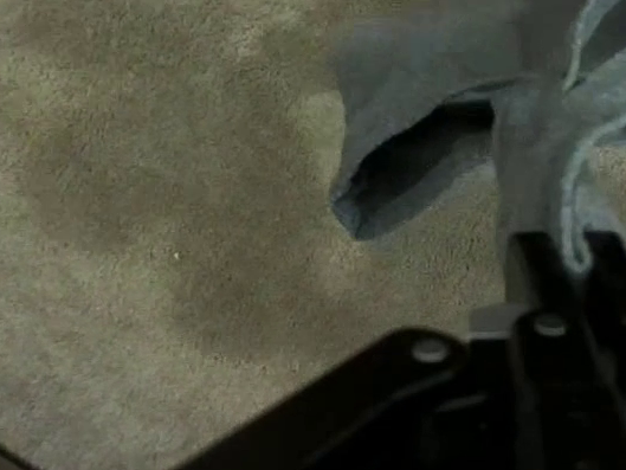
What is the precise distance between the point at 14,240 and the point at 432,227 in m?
0.577

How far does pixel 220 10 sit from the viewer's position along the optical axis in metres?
1.095

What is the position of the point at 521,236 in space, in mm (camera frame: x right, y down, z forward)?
(40, 0, 162)

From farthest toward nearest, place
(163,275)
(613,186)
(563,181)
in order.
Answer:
(163,275) > (613,186) > (563,181)

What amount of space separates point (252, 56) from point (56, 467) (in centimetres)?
68.3

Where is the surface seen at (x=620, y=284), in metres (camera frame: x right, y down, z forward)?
(0.052, 0.008, 0.141)

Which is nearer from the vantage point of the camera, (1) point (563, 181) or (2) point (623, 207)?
(1) point (563, 181)

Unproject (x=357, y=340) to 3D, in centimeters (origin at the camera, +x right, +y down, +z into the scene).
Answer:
(6.3, 14.2, 117.8)

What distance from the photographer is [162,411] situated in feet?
4.186

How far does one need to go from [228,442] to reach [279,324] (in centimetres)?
109.8

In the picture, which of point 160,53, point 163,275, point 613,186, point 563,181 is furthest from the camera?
point 163,275

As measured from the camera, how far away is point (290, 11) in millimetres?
1074

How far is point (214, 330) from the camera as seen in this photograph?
122.2 centimetres

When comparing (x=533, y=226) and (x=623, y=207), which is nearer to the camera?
(x=533, y=226)

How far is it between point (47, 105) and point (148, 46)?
0.163 meters

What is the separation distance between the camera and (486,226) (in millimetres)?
1094

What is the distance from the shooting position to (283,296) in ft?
3.889

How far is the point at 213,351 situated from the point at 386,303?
0.839 feet

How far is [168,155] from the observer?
45.88 inches

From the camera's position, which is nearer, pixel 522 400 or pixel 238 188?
pixel 522 400

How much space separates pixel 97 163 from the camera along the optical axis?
3.907 ft

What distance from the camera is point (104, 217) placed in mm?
1210

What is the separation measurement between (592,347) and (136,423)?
4.038 feet
